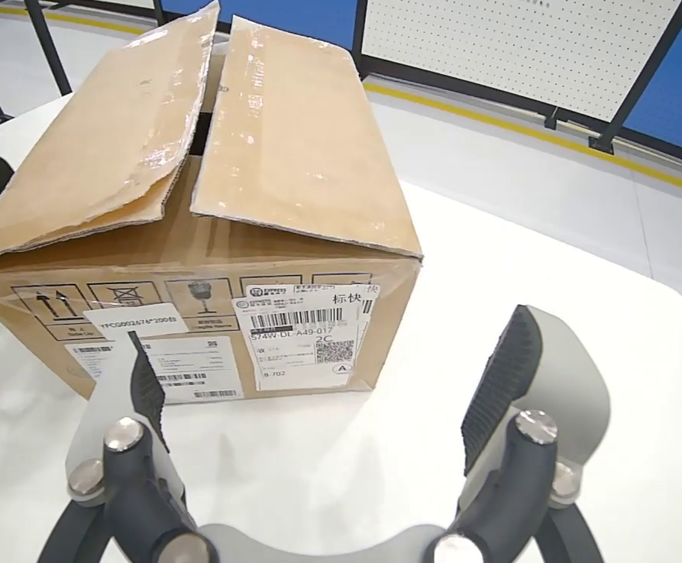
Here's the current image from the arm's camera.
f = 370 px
Q1. If I'm looking through this camera, how far away is point (x=675, y=272)? In cm, please. Return JSON.
A1. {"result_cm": 137}

Q2. Depth difference? point (x=516, y=279) vs. point (x=320, y=401). In cm, please. Return JSON.
A2. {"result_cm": 12}

Q3. which one is more distant point (x=518, y=214) or point (x=59, y=252)
Return JSON.
A3. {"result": "point (x=518, y=214)"}

Q4. Which is closer to where the photo was taken from, point (x=94, y=1) or point (x=460, y=5)? Return JSON.
A4. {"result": "point (x=460, y=5)"}

Q5. Point (x=518, y=214) is how far from point (x=675, y=272)? In cm, please. Return JSON.
A5. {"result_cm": 63}

Q6. Distance from point (x=320, y=401) to point (x=59, y=252)? In cm, please. Return JSON.
A6. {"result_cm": 22}

